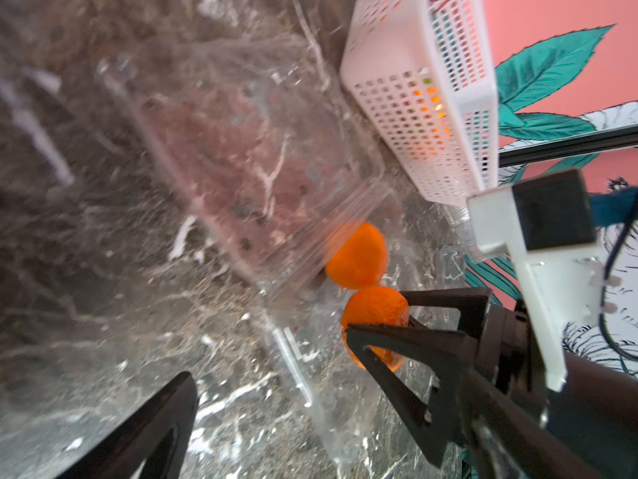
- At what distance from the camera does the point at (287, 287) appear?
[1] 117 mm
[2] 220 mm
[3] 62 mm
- 2
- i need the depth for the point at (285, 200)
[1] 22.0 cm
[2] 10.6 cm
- 1
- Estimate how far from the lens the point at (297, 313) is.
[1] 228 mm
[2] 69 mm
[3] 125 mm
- 1
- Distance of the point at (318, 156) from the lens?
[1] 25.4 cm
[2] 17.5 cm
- 1
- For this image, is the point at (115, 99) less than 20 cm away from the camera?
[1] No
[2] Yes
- 2
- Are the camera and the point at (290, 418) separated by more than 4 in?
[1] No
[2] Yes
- 2
